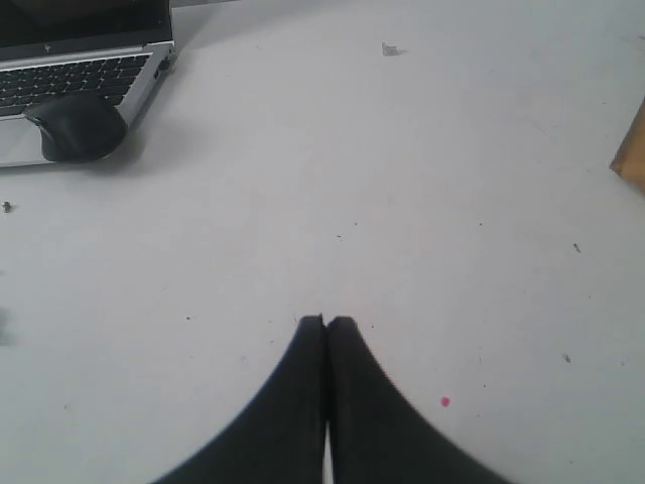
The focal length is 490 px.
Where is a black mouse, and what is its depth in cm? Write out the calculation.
Pixel: (79, 127)
Edge pixels: (65, 96), (93, 159)
Apparent size = sqrt((93 - 65)^2 + (159 - 96)^2) = 69 px
Actual size ≈ 5.3 cm
Depth = focal length * actual size / apparent size = 490 * 5.3 / 69 = 37.6 cm
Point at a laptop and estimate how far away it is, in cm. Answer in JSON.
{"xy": [81, 61], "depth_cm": 53.3}
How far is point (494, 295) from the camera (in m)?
0.264
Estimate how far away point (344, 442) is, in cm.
6.9
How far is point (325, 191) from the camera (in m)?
0.346
